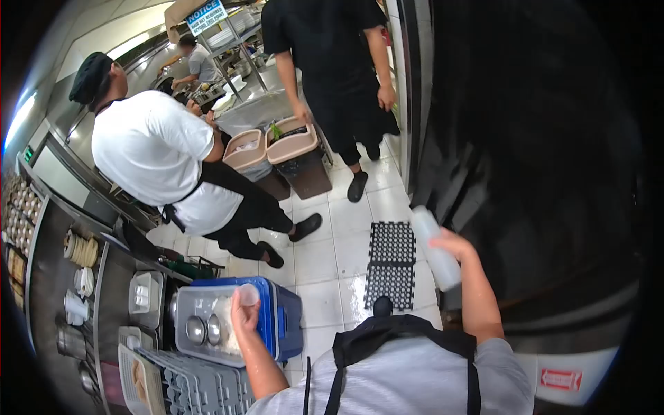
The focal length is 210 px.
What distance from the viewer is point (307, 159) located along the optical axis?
4.229ft

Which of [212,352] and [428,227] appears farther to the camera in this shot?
[212,352]

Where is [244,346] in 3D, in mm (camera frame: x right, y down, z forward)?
(-176, 309, 367)

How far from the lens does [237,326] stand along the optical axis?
0.395m

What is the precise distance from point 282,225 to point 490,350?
111.2 cm

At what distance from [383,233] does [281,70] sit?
43.55 inches

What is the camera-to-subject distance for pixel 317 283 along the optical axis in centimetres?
127.5

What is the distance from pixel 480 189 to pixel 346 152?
81.6 centimetres

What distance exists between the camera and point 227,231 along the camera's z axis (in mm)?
1026

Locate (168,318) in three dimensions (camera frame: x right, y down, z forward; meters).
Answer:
(-0.919, 0.660, 0.862)

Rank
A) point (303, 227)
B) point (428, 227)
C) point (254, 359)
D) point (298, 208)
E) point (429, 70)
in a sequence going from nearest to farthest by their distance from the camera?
point (254, 359) → point (428, 227) → point (429, 70) → point (303, 227) → point (298, 208)

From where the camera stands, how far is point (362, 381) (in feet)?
0.640

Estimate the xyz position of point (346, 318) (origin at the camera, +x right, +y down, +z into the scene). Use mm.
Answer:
(131, 662, 1121)

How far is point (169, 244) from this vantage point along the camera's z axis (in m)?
1.852

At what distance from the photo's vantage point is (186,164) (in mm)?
594

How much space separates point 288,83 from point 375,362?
106.0 centimetres

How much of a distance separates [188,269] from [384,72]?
170.8cm

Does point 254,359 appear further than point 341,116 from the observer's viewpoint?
No

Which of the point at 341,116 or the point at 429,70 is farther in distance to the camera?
the point at 341,116

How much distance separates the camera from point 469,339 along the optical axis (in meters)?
0.230

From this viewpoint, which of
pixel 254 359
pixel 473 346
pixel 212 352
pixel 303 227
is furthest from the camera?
pixel 303 227

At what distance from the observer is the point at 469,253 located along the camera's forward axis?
1.217ft

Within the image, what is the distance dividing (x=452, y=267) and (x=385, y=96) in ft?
2.516
